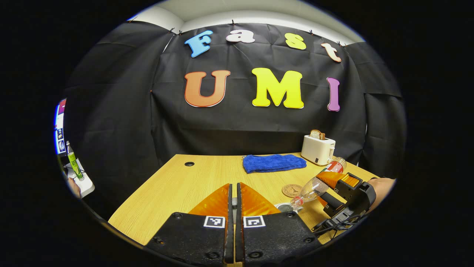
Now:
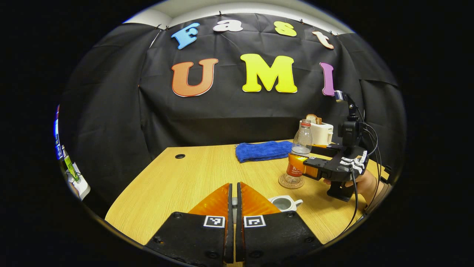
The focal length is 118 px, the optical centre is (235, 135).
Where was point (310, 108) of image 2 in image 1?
[315, 123]
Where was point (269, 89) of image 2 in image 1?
[277, 104]
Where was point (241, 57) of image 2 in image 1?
[253, 71]
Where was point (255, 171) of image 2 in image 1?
[261, 182]
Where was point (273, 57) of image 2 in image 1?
[282, 72]
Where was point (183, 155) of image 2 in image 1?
[192, 163]
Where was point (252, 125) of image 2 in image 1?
[259, 138]
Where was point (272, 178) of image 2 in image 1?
[276, 188]
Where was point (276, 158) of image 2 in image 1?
[281, 170]
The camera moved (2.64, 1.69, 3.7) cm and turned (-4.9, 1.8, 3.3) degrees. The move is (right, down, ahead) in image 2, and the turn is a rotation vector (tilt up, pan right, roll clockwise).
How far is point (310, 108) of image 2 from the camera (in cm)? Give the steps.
Same point in image 1: (315, 123)
Lens distortion: too large to triangulate
Depth by eye: about 65.0 cm
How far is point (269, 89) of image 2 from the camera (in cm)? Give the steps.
Same point in image 1: (277, 104)
Lens distortion: too large to triangulate
Depth by eye: about 62.3 cm
